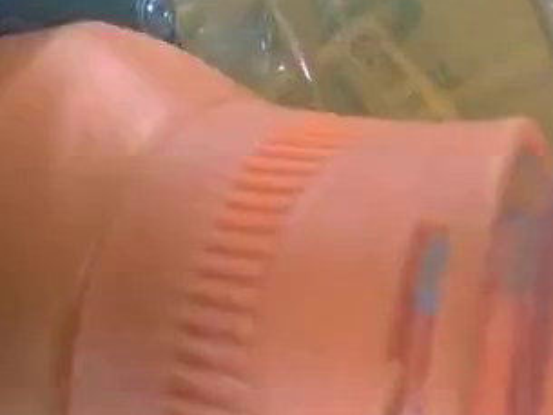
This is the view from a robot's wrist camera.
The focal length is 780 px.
1. the depth at the spot at pixel x=272, y=48? I need it in cm. Just the number.
16.9
2. How far is the spot at pixel x=521, y=40 located from the spot at pixel x=450, y=111? I need it in cm. Just the number.
1.7
3. the camera and the spot at pixel x=450, y=111 more than 20cm apart? Yes or no?
no
4. The spot at pixel x=521, y=40 closer than 6.6cm to the lens? Yes or no?
no
5. Distance, the spot at pixel x=272, y=48 to the spot at pixel x=523, y=31? I need it in cm. Just the number.
5.0
6. Work out how far the spot at pixel x=523, y=31 is from the camera's viewpoint. I need it in cm. Just the number.
14.5
